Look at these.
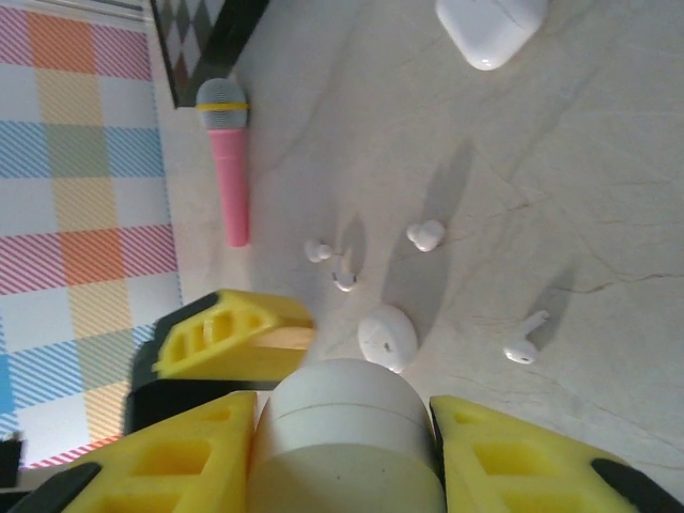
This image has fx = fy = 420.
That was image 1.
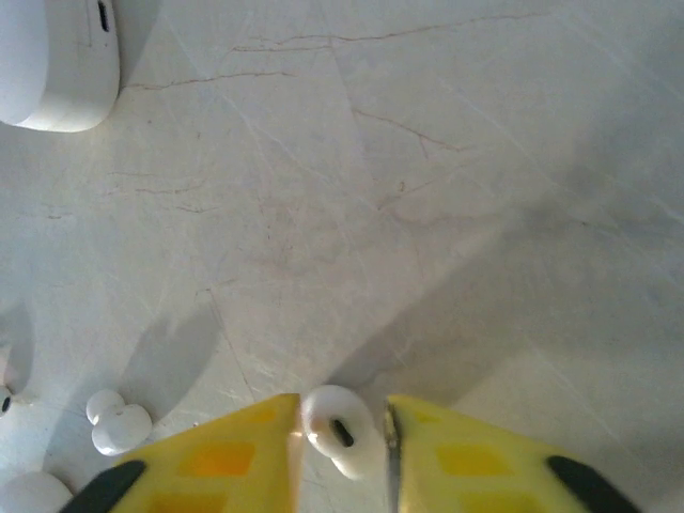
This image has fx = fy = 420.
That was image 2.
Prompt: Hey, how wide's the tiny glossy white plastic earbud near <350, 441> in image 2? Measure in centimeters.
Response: 1.6 cm.

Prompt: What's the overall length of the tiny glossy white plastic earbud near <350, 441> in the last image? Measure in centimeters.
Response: 2.6 cm.

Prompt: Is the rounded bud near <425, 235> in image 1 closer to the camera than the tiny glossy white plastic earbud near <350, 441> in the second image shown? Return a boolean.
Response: False

